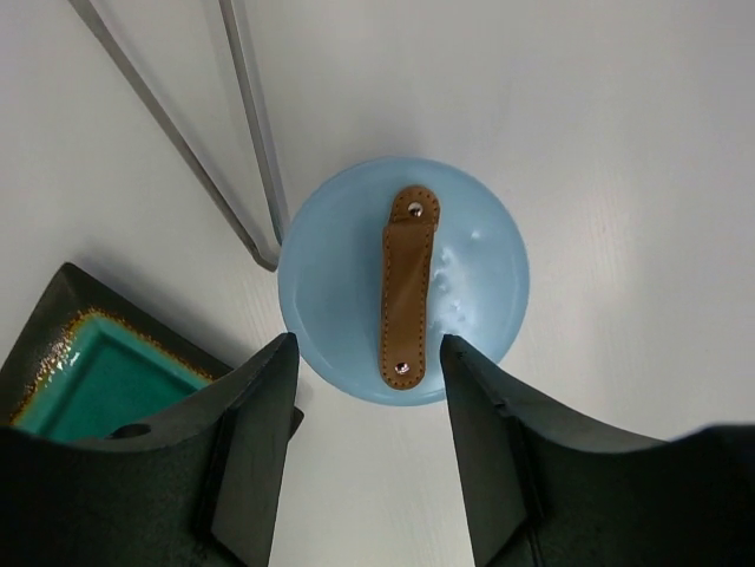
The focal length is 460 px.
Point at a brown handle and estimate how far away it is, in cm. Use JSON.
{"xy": [415, 213], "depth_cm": 18.0}
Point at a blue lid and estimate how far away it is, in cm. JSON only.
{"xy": [332, 254], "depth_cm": 19.0}
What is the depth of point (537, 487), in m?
0.065
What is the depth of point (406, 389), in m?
0.191
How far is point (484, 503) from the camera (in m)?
0.096
